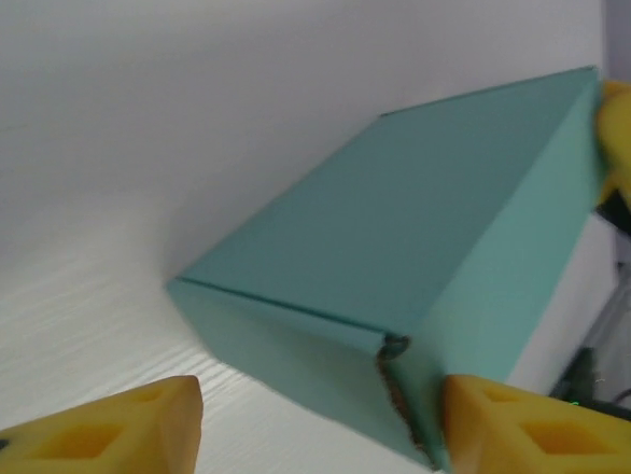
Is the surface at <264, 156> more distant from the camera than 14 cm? yes
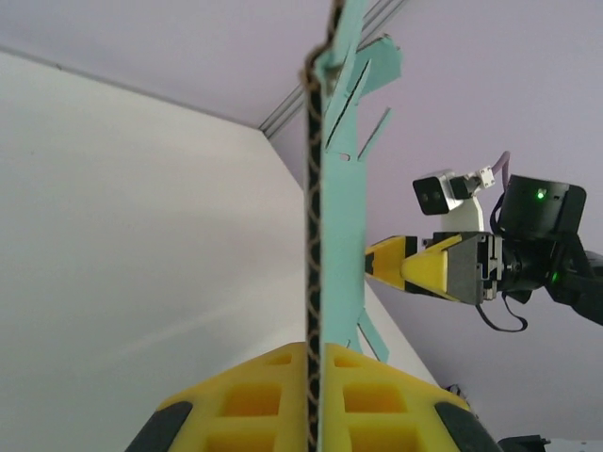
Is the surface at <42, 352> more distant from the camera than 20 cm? yes
